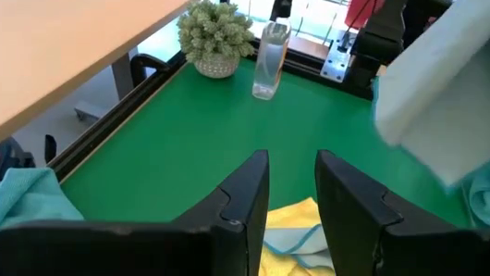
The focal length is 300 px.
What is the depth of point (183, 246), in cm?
3.5
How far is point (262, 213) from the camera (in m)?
0.083
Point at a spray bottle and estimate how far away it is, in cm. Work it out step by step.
Location: (276, 30)
Opposite edges: (261, 34), (287, 40)
Size in pixels = sqrt((287 - 261)**2 + (40 - 34)**2) = 27 px
Physical size ~ 4.6 cm
Depth = focal length * physical size / size in pixels = 300 * 4.6 / 27 = 51.1 cm
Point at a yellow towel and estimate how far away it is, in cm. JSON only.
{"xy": [297, 215], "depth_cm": 41.1}
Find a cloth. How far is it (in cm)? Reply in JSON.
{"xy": [26, 197], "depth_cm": 34.7}
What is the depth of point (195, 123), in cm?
52.0
